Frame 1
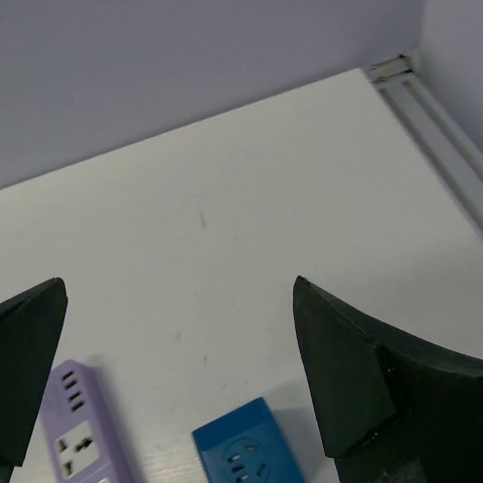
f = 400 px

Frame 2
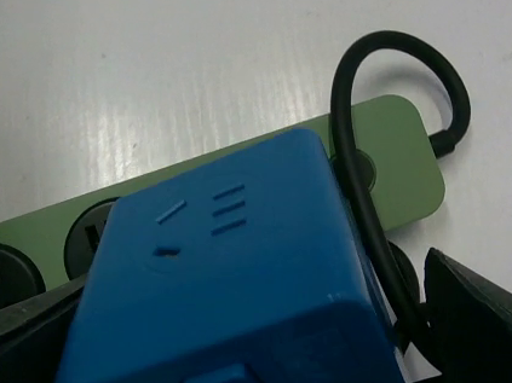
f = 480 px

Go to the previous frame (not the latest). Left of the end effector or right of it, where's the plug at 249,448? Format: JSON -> {"value": "right"}
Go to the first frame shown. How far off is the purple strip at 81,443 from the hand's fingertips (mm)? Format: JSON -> {"value_mm": 250}
